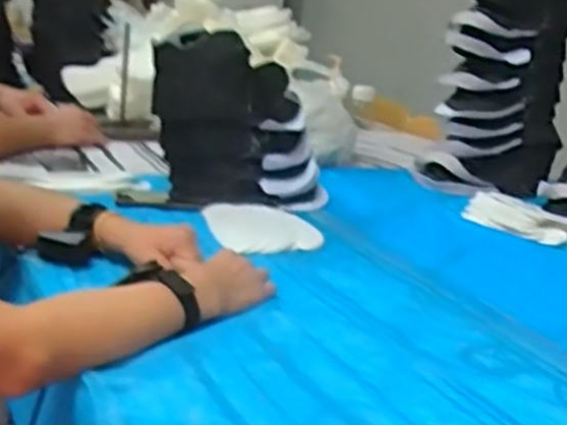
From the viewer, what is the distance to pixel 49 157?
147.3 centimetres

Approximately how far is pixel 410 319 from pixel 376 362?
135mm

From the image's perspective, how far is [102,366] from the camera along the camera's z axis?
710mm

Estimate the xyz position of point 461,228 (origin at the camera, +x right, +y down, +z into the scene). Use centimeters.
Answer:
(29.3, 2.6, 128.1)

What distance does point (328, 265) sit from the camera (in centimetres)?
104.8

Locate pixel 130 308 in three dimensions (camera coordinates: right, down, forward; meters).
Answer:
(-0.147, 0.093, 0.739)

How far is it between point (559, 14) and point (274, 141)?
0.651m

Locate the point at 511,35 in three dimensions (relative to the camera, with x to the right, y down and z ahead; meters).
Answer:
(0.429, -0.335, 1.471)

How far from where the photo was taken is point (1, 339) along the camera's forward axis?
63.3 cm

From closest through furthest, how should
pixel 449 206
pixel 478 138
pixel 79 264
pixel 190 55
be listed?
pixel 79 264 → pixel 190 55 → pixel 449 206 → pixel 478 138

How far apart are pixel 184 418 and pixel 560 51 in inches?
49.97

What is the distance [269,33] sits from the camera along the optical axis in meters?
2.361

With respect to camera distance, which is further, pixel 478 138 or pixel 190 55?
pixel 478 138

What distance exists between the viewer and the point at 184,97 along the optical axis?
1.186 metres

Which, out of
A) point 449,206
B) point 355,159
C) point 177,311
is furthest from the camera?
point 355,159

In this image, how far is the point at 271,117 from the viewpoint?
1.253 meters

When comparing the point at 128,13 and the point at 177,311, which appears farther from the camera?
the point at 128,13

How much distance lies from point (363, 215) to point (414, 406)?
0.621 m

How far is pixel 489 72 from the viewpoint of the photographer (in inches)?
59.72

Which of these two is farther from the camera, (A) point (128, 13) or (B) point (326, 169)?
(A) point (128, 13)

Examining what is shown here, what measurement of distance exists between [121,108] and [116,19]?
23.28 inches

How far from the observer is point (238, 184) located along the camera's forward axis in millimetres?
1247

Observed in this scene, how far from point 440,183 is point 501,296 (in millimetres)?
546
